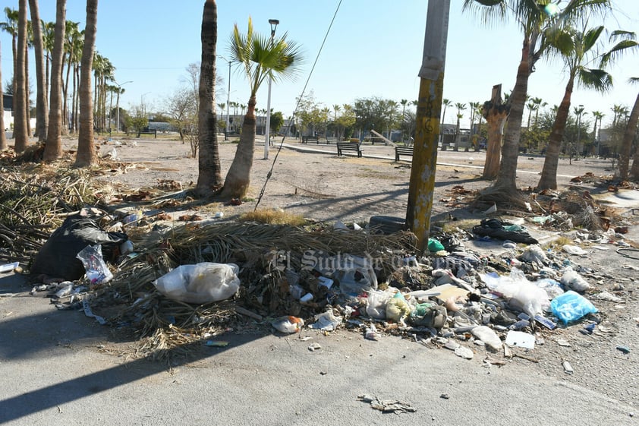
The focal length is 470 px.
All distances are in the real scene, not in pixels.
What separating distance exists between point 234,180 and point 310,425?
7430 millimetres

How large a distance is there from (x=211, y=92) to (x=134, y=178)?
5.00m

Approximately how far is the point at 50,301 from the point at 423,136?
480 centimetres

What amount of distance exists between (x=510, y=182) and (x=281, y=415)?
10.8 meters

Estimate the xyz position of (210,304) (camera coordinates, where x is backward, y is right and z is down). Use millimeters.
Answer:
(-4531, -1054, 881)

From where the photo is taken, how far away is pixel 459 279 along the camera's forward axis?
584cm

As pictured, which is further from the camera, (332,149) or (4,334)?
(332,149)

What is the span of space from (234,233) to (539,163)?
114ft

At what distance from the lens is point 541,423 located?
9.91 ft

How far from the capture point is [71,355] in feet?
12.1

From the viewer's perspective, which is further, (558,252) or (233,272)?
(558,252)

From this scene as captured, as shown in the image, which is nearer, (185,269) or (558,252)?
(185,269)

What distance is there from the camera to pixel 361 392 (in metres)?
3.31

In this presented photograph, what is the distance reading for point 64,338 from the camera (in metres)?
3.98

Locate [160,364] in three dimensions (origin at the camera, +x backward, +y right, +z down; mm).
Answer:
(-3607, -1225, 1170)

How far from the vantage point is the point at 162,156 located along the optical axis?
2323 cm

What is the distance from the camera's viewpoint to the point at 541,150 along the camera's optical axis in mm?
63375

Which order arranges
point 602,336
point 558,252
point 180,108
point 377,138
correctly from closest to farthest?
point 602,336 → point 558,252 → point 180,108 → point 377,138

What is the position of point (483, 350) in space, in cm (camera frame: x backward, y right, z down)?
(-416, 146, 122)

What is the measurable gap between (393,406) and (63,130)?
139 feet

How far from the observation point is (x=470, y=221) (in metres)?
9.55

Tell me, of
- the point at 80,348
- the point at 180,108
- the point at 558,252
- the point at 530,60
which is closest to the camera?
the point at 80,348

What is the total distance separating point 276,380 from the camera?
11.3 ft
